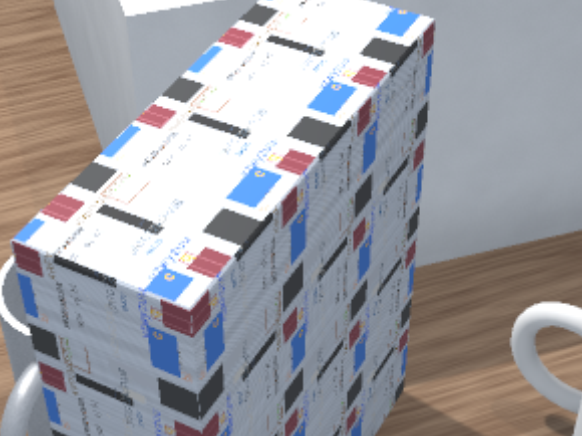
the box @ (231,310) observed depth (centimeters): 35.6
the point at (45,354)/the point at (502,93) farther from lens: point at (502,93)
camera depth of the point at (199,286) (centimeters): 33.7
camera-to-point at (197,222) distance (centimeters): 35.7
